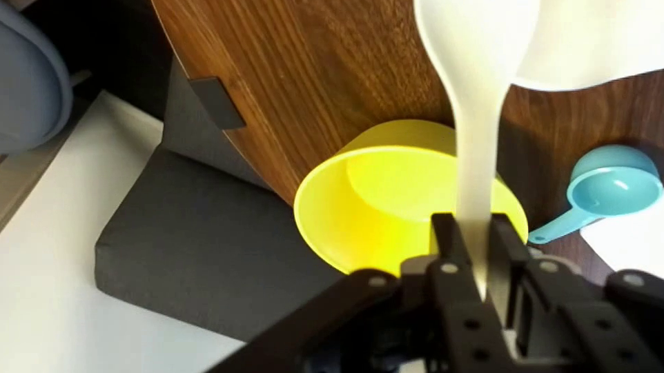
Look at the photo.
Range to point (72,138)?
Answer: About 1.80 m
Locate any cup with one point.
Answer: (618,186)
Does point (289,70) appear closer to the camera than point (15,79) in this picture? Return a boolean.
Answer: True
